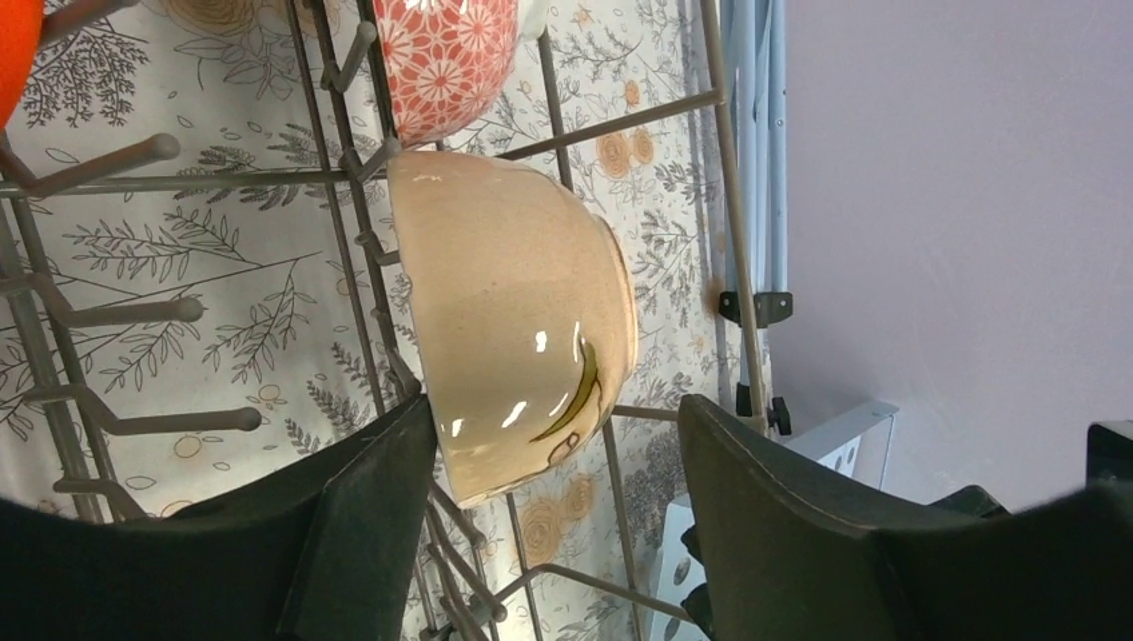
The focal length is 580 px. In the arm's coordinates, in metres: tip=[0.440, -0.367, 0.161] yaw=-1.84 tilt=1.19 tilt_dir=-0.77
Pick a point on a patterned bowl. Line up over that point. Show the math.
Patterned bowl: at (521, 299)
Where the gripper would land: (551, 398)
Offset right in the image ≈ -0.011 m
Offset up in the image ≈ 0.025 m
Image right, in the arm's axes = (cos(yaw), sin(yaw)) = (cos(-1.84), sin(-1.84)) = (-0.266, -0.964)
Image up, in the arm's axes = (-sin(yaw), cos(yaw)) = (0.964, -0.266)
Move = offset right × image right + offset up × image up = -0.011 × (-0.266, -0.964) + 0.025 × (0.964, -0.266) = (0.027, 0.004) m
New position = tip + move = (0.440, -0.367) + (0.027, 0.004) = (0.467, -0.363) m
Distance to move = √(0.027² + 0.004²) = 0.027 m
Lined up already (within 0.02 m)? 0.027 ≥ 0.02, so no
